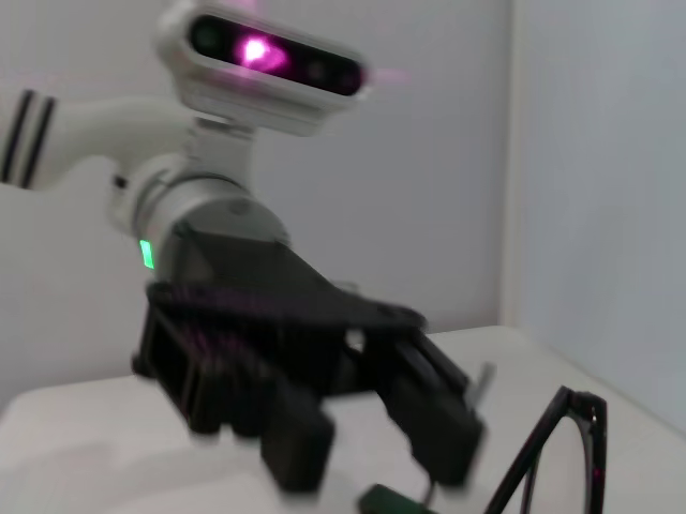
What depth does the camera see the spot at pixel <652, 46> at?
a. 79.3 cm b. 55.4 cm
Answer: b.
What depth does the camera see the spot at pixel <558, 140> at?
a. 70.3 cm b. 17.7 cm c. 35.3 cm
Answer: a.
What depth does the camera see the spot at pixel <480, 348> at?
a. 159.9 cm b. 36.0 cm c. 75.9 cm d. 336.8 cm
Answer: c.
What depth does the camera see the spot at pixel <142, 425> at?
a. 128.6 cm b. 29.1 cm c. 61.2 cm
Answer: c.
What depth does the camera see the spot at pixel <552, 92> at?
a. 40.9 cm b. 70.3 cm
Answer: b.
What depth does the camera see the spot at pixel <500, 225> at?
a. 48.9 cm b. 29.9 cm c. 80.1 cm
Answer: c.
